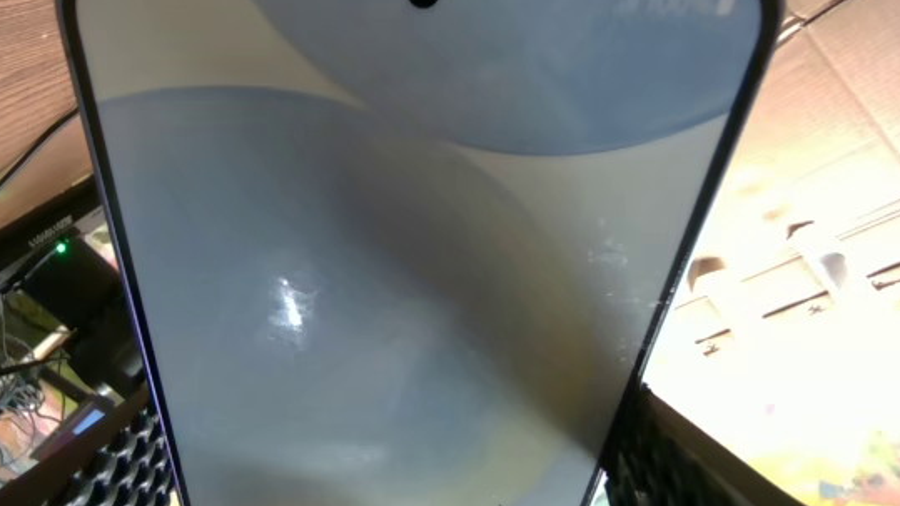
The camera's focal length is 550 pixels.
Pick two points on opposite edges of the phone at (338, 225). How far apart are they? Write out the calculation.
Real span ≈ 7.5 cm
Opposite edges: (111, 225), (700, 225)
Apparent span = 700 - 111 = 589 px
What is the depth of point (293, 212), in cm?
6.9
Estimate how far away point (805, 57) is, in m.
0.699
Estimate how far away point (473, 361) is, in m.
0.079
